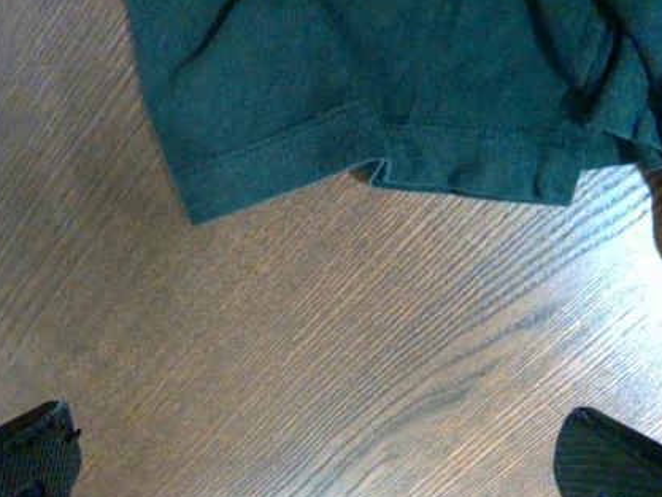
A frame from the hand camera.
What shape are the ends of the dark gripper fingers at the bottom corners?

The ends of the gripper fingers are rounded.

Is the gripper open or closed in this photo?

Open

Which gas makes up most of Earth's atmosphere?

Nitrogen

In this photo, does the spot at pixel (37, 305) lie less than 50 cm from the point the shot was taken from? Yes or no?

yes

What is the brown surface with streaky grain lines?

It is a wooden or wood-look surface, such as a tabletop.

